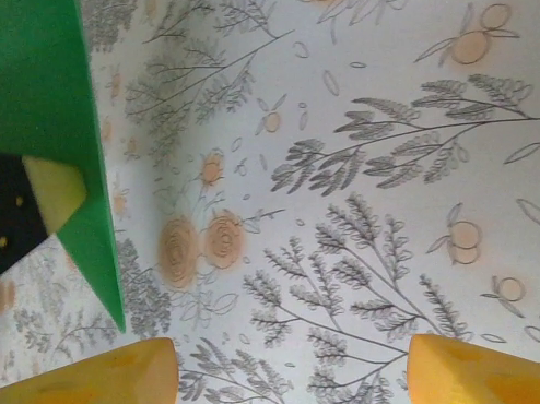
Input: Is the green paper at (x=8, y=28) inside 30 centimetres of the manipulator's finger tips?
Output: yes
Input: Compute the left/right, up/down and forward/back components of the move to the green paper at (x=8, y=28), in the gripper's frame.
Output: left 11.5 centimetres, up 6.0 centimetres, forward 11.8 centimetres
